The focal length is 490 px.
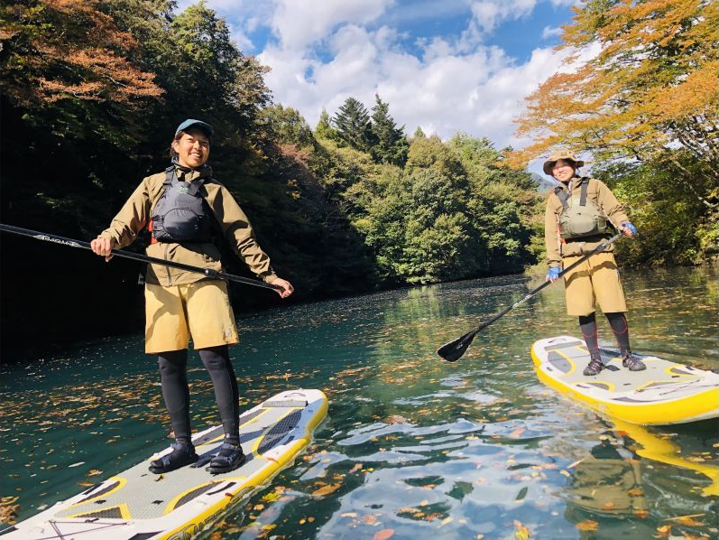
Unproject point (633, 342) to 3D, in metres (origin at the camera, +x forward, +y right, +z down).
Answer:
(6.52, 3.63, 0.96)

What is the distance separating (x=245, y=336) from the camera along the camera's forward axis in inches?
504

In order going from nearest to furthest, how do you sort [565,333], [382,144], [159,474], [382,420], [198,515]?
[198,515]
[159,474]
[382,420]
[565,333]
[382,144]

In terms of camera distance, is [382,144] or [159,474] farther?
[382,144]

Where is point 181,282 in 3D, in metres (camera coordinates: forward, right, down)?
(3.09, -1.12, 0.08)

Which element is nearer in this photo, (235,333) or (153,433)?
(235,333)

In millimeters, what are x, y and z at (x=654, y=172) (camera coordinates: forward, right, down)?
(20371, 12216, -4055)

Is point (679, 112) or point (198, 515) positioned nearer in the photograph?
point (198, 515)

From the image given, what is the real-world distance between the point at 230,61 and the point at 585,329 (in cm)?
2748

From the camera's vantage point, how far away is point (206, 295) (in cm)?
313

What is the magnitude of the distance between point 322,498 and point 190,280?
5.00 ft

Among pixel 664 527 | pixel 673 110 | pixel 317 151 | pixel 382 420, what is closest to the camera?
pixel 664 527

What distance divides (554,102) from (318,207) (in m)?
21.3

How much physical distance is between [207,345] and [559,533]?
7.10 feet

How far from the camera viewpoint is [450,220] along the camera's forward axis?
42.0 metres

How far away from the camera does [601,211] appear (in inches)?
180

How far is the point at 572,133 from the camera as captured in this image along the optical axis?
55.6 ft

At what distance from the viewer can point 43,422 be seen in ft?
17.6

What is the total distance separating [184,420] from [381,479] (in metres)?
1.36

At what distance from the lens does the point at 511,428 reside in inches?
141

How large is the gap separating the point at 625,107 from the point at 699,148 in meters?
2.83

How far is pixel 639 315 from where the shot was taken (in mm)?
8904

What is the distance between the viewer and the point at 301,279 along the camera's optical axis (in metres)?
28.7
